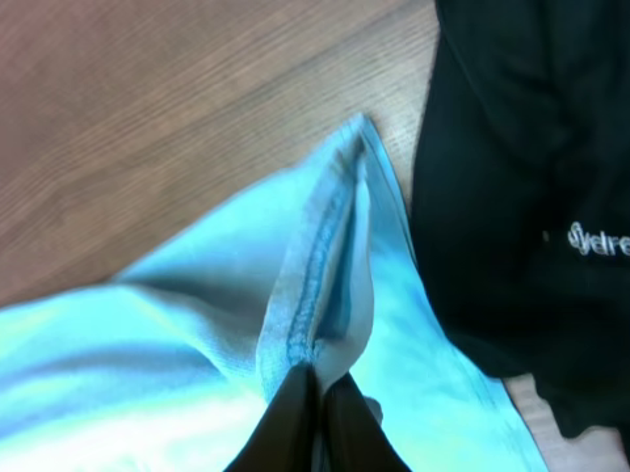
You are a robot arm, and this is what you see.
Q1. Which one is more in the foreground, point (344, 37) or point (339, 432)?
A1. point (339, 432)

Q2. Is point (269, 117) nearer the camera than point (572, 312), or is it the reverse?
A2. point (572, 312)

Q3. At what distance from the camera does point (503, 47) appear? Answer in mm. Digits only.
A3. 191

Q4. distance from camera to point (613, 369)? Answer in mm. Digits only.
A4. 188

Q5. Estimate how far from the lens point (503, 146) is. Answer in mm. Digits only.
A5. 202

Q6. If I drew a straight line from point (613, 369) to point (344, 37), how long would it be? Answer in mm. Digits only.
A6. 212

